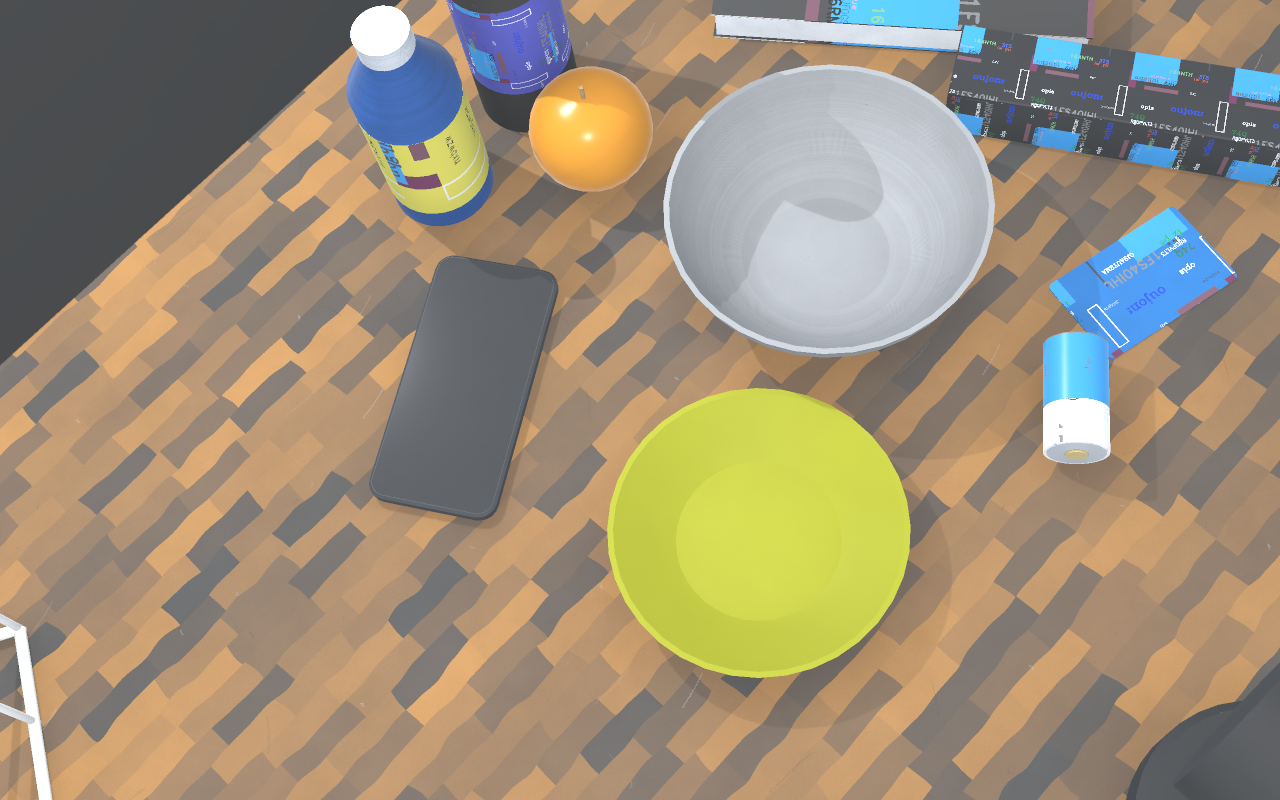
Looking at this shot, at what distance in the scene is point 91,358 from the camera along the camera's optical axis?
88.4 cm

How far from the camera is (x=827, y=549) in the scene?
2.608 ft

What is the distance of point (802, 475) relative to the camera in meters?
0.811

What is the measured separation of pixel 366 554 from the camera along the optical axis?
0.823 meters

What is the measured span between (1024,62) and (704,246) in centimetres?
20.4

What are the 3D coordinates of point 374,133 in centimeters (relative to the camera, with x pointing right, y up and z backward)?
(-13.9, 13.9, -81.0)

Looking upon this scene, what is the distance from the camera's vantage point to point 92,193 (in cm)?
124.1

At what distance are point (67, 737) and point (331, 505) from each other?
0.585 ft

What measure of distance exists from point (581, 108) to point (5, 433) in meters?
0.371

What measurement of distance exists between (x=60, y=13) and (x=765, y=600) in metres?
0.682

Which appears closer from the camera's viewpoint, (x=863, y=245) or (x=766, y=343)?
(x=766, y=343)

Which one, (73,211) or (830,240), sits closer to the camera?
(830,240)

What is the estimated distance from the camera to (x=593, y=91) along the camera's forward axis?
843mm

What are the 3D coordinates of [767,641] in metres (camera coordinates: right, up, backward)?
(0.064, -0.120, -0.773)

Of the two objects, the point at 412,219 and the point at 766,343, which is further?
the point at 412,219

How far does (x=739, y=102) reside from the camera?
84.2 cm

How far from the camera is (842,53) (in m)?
0.912
